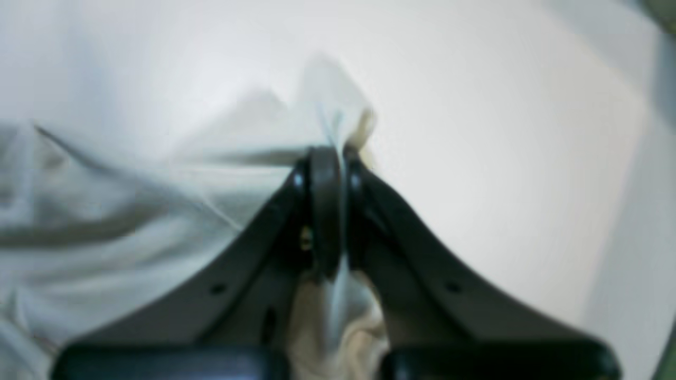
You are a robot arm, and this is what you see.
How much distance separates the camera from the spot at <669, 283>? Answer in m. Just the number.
0.245

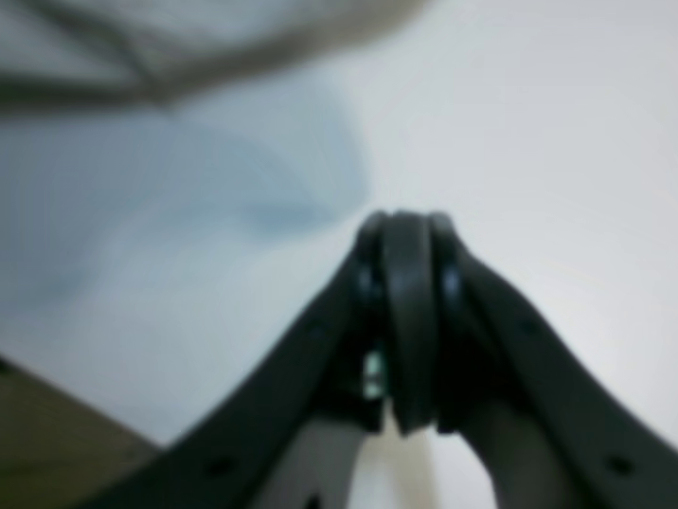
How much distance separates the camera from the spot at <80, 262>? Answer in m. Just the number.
0.135

